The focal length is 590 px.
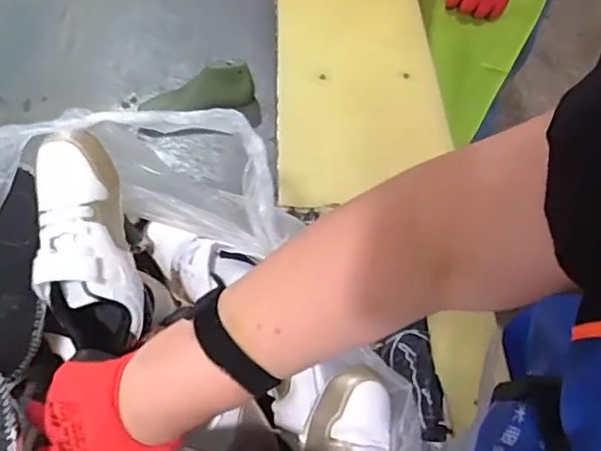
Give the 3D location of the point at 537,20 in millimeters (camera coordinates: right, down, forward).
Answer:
(439, -380, 1098)

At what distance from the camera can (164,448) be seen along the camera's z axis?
0.392 metres

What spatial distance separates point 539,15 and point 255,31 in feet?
1.803

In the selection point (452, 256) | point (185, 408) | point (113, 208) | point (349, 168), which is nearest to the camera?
point (452, 256)

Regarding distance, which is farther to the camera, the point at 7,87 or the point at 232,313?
the point at 7,87

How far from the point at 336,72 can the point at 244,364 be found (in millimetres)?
743

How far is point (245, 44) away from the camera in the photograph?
1.213m

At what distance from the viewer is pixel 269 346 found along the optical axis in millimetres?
362

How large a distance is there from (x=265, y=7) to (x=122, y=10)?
0.305 metres

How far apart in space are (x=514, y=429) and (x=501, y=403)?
0.054 metres

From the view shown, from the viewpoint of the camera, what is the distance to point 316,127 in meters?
0.913

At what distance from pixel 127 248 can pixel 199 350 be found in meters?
0.183

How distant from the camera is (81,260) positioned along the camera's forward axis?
18.14 inches

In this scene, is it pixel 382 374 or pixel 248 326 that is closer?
pixel 248 326

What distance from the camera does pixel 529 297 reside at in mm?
338

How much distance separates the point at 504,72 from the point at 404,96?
332mm

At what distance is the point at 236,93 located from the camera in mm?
998

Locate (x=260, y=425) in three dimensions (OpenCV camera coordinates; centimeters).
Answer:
(-3.6, 17.9, 53.2)

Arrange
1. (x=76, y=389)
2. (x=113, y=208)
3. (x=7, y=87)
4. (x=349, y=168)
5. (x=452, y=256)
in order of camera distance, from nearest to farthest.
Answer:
(x=452, y=256), (x=76, y=389), (x=113, y=208), (x=349, y=168), (x=7, y=87)

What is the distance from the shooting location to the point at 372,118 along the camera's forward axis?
0.941 metres

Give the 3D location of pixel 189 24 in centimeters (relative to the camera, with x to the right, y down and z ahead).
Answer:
(-21.4, -38.8, 114.2)

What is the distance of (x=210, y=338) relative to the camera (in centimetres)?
37.7

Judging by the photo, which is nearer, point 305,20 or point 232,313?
point 232,313
